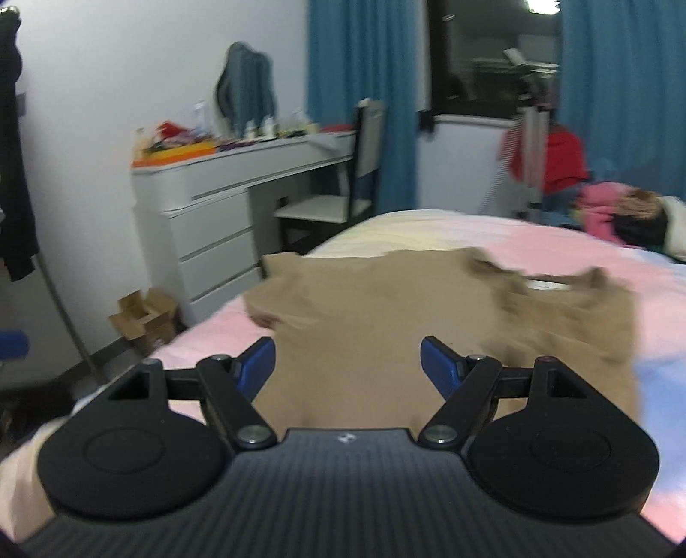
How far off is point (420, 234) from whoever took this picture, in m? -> 0.556 m.
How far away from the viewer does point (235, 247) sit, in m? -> 1.194 m.
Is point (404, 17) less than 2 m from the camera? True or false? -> True.
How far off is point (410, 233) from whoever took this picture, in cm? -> 56.4 cm.
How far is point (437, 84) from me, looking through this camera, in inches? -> 62.6 in.
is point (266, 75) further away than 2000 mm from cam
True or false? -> False.
